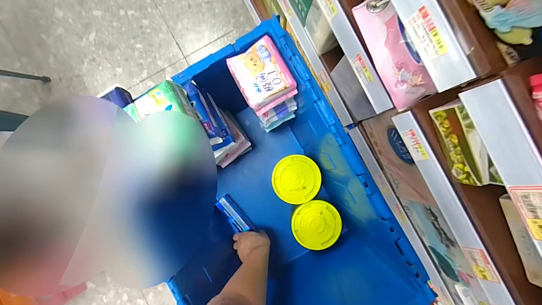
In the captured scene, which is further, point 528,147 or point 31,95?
point 31,95

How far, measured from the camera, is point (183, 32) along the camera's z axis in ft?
4.201

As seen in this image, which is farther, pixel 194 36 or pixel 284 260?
pixel 194 36

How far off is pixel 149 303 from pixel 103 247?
451 mm

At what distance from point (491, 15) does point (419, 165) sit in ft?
0.896

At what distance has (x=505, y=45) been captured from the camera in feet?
0.873

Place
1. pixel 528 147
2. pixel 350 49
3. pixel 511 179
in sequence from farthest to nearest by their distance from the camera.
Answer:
1. pixel 350 49
2. pixel 511 179
3. pixel 528 147

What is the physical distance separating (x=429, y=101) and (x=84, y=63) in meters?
1.662

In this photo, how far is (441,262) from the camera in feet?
2.231

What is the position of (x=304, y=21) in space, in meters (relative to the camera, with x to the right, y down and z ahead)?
(0.101, -0.390, 0.696)

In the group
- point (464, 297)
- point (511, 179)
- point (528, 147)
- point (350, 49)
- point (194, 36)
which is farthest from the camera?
point (194, 36)

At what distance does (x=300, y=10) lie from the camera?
68.1 cm

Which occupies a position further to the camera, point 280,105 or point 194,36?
point 194,36

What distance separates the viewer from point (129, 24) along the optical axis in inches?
51.11

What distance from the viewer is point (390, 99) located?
0.473 m

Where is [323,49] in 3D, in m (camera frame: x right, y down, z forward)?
(0.151, -0.299, 0.679)

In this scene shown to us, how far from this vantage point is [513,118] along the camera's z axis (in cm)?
25.5

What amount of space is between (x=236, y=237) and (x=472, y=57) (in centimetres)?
64.5

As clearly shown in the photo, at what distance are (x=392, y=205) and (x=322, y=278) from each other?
1.090 feet

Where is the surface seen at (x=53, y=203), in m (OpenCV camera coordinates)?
(-1.337, 0.313, 1.441)

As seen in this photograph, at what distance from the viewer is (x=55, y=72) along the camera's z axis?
132.8 centimetres

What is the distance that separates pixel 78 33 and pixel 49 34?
0.595 feet

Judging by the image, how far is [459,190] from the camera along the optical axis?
16.64 inches
